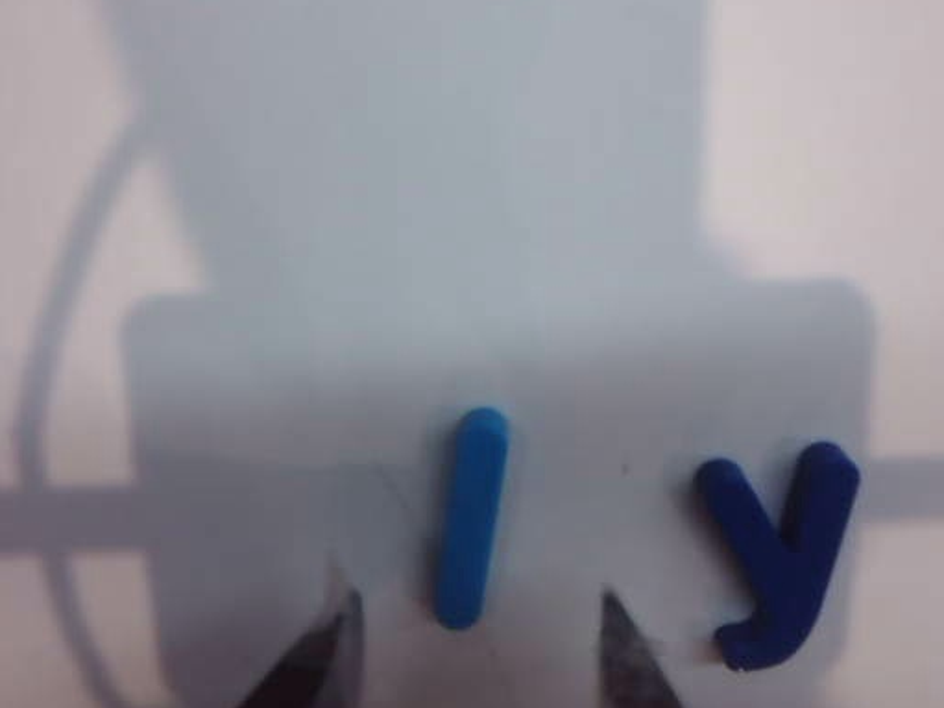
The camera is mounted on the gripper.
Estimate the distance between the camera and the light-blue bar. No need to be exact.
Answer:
5 inches
